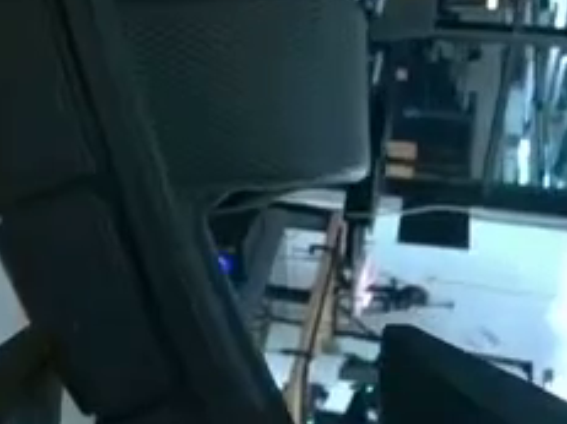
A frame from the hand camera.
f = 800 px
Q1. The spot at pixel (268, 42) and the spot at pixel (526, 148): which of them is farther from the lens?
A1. spot at pixel (526, 148)

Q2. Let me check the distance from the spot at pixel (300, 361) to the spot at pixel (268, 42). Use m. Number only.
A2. 3.59

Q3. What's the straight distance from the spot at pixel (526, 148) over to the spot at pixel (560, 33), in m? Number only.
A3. 0.70

